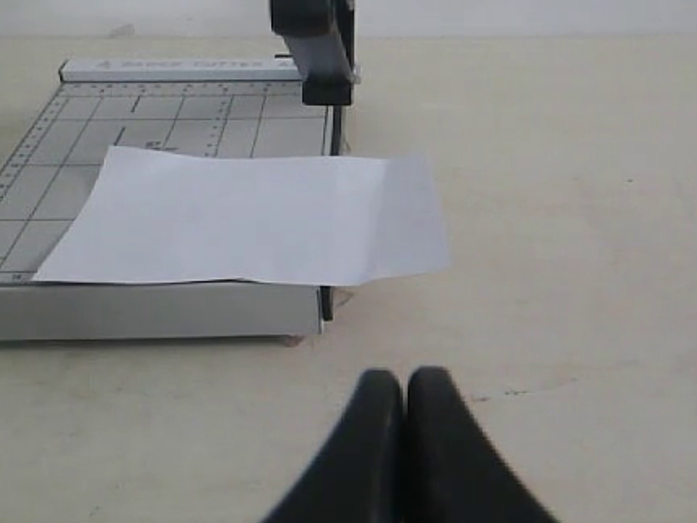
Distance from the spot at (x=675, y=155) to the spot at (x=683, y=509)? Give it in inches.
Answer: 10.4 in
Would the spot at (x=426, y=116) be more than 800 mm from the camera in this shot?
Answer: Nope
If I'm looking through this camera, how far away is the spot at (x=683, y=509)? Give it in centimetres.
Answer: 31.2 cm
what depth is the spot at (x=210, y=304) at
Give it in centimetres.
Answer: 37.2 cm
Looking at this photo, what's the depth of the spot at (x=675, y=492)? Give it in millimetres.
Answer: 318 mm
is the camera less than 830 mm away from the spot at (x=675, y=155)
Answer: Yep
